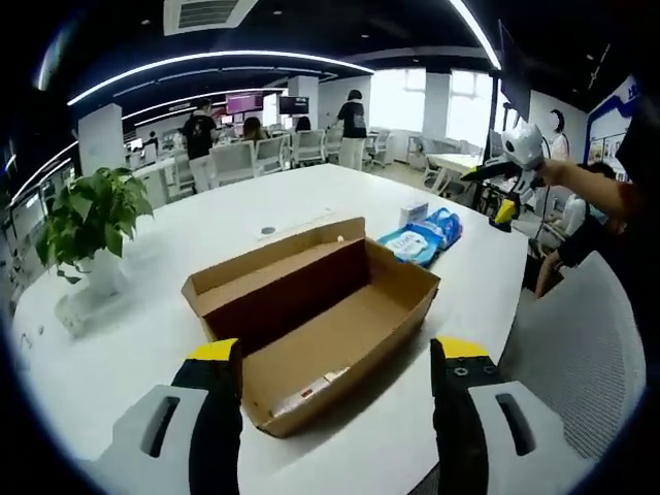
Input: How far from the spot at (448,262) is the brown cardboard shoe box located at (319,319)? Answer in centimeters. A rough figure will do.
Output: 33
Input: What is the depth value of the brown cardboard shoe box located at (319,319)? Answer in centimeters. A rough figure will do.
Output: 33
Input: Q: distance between the spot at (375,100) and the spot at (350,64)? Answer in centimeters. A rough figure will do.
Output: 126
Input: Distance of the spot at (201,190) from camera < 100 centimetres? Write 1 for yes and 0 for no.
Output: 0
